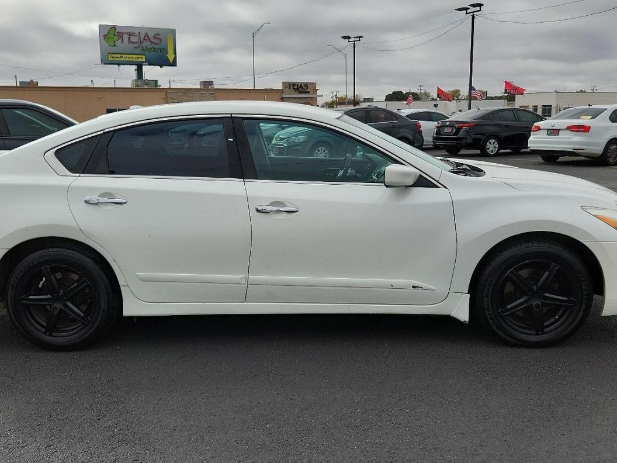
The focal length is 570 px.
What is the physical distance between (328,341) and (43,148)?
2219mm

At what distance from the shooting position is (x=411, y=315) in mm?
4306

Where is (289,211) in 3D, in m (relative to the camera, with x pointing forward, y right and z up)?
(3.39, -0.11, 0.12)

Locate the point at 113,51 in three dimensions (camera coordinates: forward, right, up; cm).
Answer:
(5010, -1762, 1624)

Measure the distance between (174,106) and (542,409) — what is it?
2.80 meters

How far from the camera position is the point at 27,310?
351 centimetres

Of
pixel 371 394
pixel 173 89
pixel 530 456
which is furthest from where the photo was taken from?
pixel 173 89

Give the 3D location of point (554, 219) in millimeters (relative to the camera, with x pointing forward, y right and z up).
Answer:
(3494, 1479, 76)

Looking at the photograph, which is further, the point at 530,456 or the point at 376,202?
the point at 376,202

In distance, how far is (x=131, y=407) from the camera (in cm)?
297

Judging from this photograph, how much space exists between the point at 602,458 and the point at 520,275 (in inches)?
47.2

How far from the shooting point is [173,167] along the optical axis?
3.51 meters

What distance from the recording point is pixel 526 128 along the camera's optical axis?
18.7 metres

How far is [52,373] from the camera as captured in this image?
3334 mm

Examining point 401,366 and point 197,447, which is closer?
point 197,447

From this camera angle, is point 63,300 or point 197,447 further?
point 63,300

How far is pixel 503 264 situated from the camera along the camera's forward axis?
353 centimetres

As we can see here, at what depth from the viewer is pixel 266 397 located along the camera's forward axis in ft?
10.2

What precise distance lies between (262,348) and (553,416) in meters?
1.71

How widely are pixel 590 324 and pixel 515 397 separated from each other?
4.48 ft

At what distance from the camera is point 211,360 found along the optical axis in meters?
3.51

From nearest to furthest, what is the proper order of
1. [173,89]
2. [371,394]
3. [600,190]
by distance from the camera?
[371,394] → [600,190] → [173,89]

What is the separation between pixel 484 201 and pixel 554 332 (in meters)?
0.95
